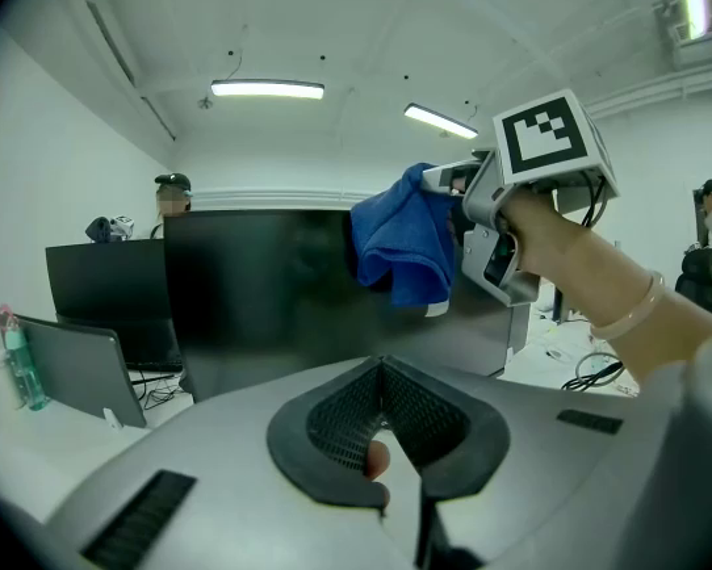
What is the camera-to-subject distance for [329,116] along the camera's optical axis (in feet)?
7.665

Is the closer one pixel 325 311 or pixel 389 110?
pixel 325 311

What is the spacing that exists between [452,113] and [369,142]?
146.4cm

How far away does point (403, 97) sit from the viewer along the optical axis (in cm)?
197.0

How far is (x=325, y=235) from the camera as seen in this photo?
0.789 feet

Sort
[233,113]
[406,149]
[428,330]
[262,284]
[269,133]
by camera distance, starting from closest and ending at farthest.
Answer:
[262,284]
[428,330]
[233,113]
[269,133]
[406,149]

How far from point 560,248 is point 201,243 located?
365 mm

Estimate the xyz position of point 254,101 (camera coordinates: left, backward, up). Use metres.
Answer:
(1.477, -1.909, 2.420)

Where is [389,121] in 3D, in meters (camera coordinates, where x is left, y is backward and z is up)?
(-0.466, -2.436, 2.531)

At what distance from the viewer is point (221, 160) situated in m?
2.437

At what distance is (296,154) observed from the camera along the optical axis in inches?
105.61

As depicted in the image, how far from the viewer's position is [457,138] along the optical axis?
2.630 meters

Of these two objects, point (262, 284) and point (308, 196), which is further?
point (308, 196)

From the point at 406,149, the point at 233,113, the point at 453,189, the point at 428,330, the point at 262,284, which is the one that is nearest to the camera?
the point at 453,189

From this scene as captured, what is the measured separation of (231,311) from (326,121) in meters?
3.369

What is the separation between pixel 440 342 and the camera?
0.317 meters

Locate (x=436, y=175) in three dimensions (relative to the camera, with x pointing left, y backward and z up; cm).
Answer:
(-9.0, -19.2, 12.4)

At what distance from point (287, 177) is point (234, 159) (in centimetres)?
89.8

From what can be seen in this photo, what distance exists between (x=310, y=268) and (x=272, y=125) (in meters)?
3.519

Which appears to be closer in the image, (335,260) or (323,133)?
(335,260)

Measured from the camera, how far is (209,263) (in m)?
0.212

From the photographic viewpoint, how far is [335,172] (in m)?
2.910

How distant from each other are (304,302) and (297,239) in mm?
78
